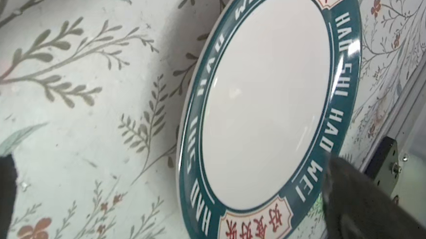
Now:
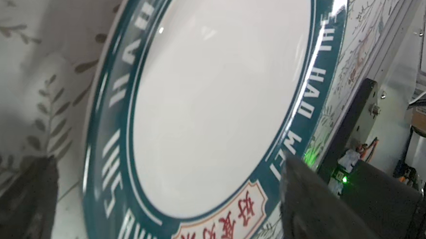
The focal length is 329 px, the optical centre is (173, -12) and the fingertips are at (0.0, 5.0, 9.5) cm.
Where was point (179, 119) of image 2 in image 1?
[228, 124]
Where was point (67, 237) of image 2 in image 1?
[153, 194]
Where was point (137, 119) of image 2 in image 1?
[206, 111]
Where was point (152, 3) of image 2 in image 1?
[224, 35]
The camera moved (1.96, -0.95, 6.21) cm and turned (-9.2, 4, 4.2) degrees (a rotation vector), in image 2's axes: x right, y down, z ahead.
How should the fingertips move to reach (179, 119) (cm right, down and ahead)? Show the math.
In image 1: (228, 124)
Lens distortion: small
Corrected for the turn = (228, 124) rotated by (9.2, -4, -4.2) degrees = (210, 61)
Disparity in y = 61 - 119 = -58 px
Pixels from centre = 61 - (-12) = 73 px
Depth = (focal length * move down - pixels from centre * move ahead) / disparity = (329 * (-0.95) - 73 * 6.21) / (-58) = (-312.55 - 453.33) / (-58) = -765.88 / (-58) = 13.2 cm
Right of the camera: about 0.3 cm
Down from the camera: about 5.0 cm
From the fingertips = (right, down, depth) - fingertips = (0.3, 5.0, 13.2) - (0.0, 5.0, 9.5) = (0.3, 0.0, 3.7) cm
Would closing now pinch that exact spot? no
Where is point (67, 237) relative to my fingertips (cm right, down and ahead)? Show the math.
In image 1: (153, 194)
Lens distortion: small
Corrected for the turn = (153, 194) rotated by (9.2, -4, -4.2) degrees = (145, 129)
Disparity in y = 129 - 237 = -108 px
Pixels from centre = 129 - (-12) = 141 px
Depth = (focal length * move down - pixels from centre * move ahead) / disparity = (329 * (-0.95) - 141 * 6.21) / (-108) = (-312.55 - 875.61) / (-108) = -1188.16 / (-108) = 11.0 cm
Right of the camera: about -3.5 cm
Down from the camera: about 7.9 cm
From the fingertips = (right, down, depth) - fingertips = (-3.5, 7.9, 11.0) - (0.0, 5.0, 9.5) = (-3.5, 2.9, 1.5) cm
Would closing now pinch that exact spot? no
